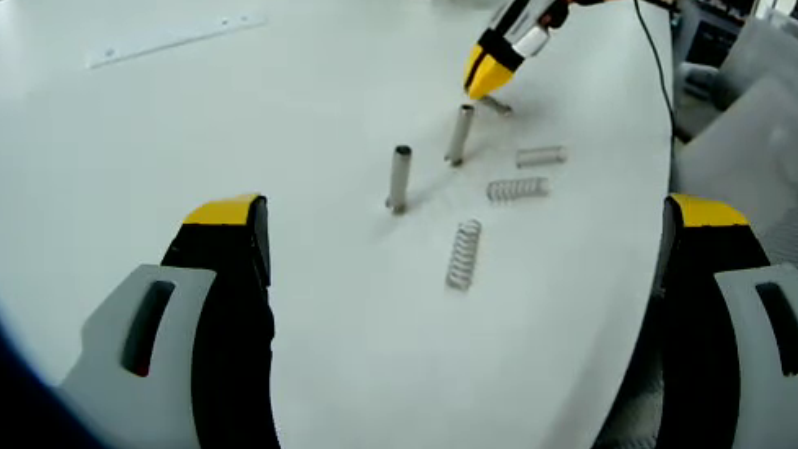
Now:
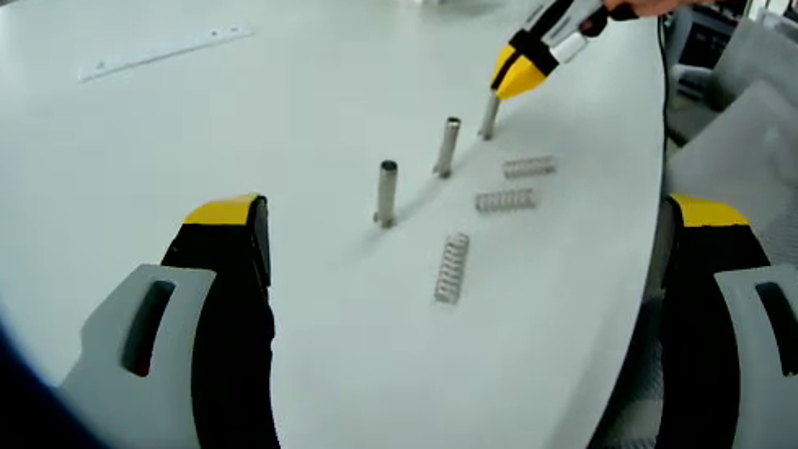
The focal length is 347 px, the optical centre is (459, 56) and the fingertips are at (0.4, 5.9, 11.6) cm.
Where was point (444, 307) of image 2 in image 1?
[455, 295]
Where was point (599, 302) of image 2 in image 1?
[608, 292]
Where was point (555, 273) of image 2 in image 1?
[566, 261]
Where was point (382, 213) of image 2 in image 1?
[395, 198]
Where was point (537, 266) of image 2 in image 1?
[548, 254]
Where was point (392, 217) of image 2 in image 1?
[404, 204]
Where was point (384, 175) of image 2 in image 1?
[398, 160]
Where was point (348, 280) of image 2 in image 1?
[359, 266]
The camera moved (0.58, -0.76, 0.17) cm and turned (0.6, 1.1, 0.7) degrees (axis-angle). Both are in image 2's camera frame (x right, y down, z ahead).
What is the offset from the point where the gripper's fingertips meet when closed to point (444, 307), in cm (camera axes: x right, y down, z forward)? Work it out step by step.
Same point in image 1: (455, 295)
Lens distortion: too large to triangulate
Depth ~ 17.5 cm
Right of the camera ~ -0.9 cm
Down from the camera ~ 15.7 cm
From the fingertips = (right, down, depth) - fingertips = (-0.9, 15.7, 17.5) - (0.4, 5.9, 11.6) = (-1.3, 9.8, 5.9) cm
Between the fingers? no
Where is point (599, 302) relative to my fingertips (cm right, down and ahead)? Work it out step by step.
Same point in image 1: (608, 292)
Lens distortion: too large to triangulate
Depth ~ 18.7 cm
Right of the camera ~ 10.1 cm
Down from the camera ~ 17.7 cm
From the fingertips = (right, down, depth) - fingertips = (10.1, 17.7, 18.7) - (0.4, 5.9, 11.6) = (9.7, 11.8, 7.1) cm
Between the fingers? no
